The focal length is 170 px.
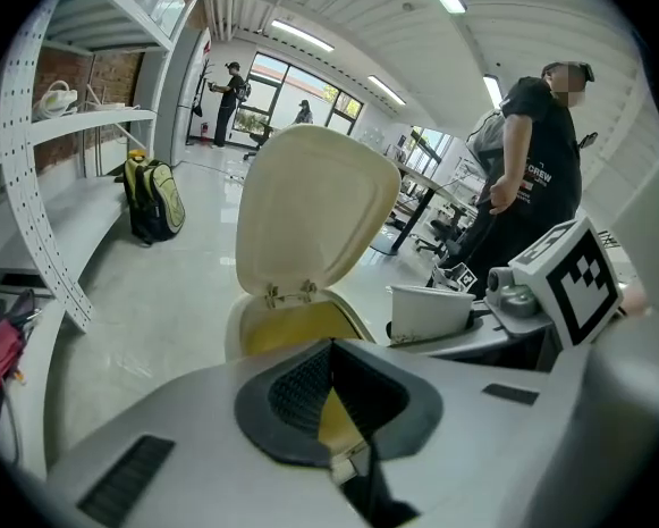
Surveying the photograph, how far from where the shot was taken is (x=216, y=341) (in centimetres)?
49.0

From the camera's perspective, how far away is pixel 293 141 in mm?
112

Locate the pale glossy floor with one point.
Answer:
(158, 309)

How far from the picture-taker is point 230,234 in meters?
0.93

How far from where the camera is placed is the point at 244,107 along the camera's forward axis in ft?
9.97

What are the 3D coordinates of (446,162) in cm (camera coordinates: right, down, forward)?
(367.0, -313.0, 424.8)

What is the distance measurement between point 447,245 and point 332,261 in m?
1.24

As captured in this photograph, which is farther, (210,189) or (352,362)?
(210,189)

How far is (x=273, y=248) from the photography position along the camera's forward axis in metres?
0.20

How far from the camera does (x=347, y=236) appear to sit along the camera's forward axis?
241 mm

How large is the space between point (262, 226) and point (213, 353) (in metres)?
0.54

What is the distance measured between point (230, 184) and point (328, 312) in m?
1.77

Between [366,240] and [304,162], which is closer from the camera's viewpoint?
[304,162]

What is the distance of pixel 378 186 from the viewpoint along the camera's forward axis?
0.19 metres

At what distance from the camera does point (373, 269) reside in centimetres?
128.9

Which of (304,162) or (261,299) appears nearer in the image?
(304,162)

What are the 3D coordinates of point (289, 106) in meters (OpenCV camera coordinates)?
(-1.030, -4.100, 3.396)

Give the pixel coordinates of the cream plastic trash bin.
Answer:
(263, 334)

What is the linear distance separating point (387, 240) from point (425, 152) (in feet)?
15.75
